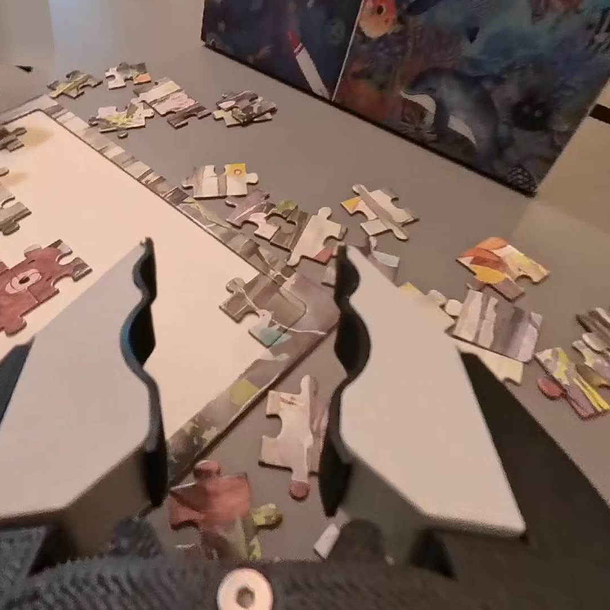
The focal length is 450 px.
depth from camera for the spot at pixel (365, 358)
9.4 cm
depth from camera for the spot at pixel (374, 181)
28.8 cm
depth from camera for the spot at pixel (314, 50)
32.7 cm
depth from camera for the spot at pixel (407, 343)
9.6 cm
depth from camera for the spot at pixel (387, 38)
29.6 cm
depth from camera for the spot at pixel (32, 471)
6.3 cm
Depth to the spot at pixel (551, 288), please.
24.5 cm
